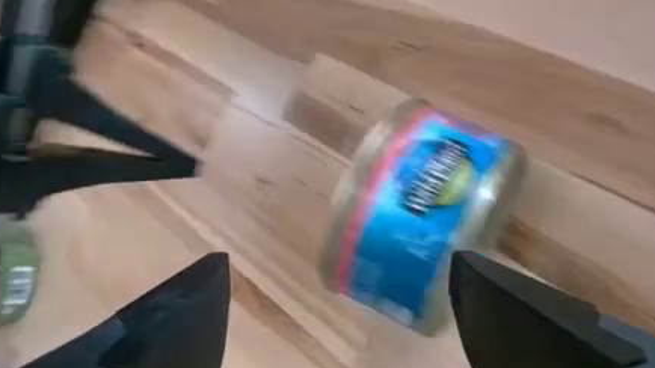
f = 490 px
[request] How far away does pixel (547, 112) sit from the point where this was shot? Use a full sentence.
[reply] Pixel (547, 112) is at a depth of 22.3 cm.
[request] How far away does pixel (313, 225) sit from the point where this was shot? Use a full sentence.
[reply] Pixel (313, 225) is at a depth of 26.8 cm.
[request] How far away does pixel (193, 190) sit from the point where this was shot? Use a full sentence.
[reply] Pixel (193, 190) is at a depth of 31.3 cm.
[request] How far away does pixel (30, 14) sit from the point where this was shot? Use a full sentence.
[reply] Pixel (30, 14) is at a depth of 18.9 cm.
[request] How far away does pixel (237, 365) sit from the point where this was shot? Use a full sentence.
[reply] Pixel (237, 365) is at a depth of 27.4 cm.
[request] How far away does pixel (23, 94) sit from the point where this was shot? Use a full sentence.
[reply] Pixel (23, 94) is at a depth of 18.4 cm.
